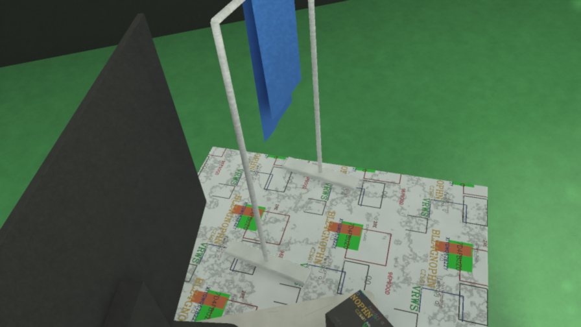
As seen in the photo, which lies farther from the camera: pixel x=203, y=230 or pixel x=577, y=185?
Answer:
Pixel x=577, y=185.
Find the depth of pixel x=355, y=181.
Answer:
36.1 inches.
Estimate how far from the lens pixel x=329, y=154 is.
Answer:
90.8 inches.
